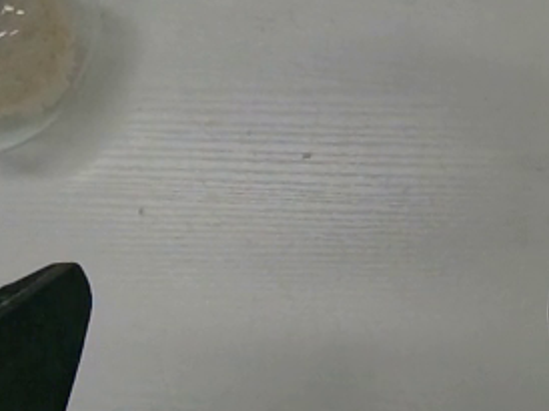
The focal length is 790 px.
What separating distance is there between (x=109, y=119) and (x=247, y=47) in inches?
2.65

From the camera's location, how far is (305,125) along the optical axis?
341mm

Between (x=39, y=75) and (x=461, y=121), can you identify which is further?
(x=461, y=121)

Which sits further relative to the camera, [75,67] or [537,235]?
[537,235]

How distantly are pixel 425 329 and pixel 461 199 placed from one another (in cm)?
5.8

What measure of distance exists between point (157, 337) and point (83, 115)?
0.329 ft

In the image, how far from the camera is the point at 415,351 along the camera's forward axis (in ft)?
1.085

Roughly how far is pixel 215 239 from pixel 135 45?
0.302 ft

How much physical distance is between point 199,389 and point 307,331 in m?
0.051

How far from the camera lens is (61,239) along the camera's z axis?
0.340 meters

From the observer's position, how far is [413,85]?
0.341 metres

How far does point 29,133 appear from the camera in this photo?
0.310 meters

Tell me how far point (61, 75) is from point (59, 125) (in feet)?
0.155

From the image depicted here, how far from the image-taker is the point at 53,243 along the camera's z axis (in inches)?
13.39

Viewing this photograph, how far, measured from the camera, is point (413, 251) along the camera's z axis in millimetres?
335

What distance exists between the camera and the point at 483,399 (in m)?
0.328

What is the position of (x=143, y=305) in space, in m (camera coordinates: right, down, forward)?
(-0.054, 0.042, 0.336)

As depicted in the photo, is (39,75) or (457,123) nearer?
(39,75)

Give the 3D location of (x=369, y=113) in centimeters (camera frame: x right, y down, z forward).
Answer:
(4.2, -4.0, 34.1)

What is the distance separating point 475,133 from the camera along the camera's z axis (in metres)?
0.339

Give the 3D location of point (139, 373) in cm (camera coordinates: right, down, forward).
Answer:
(-5.6, 7.0, 33.4)
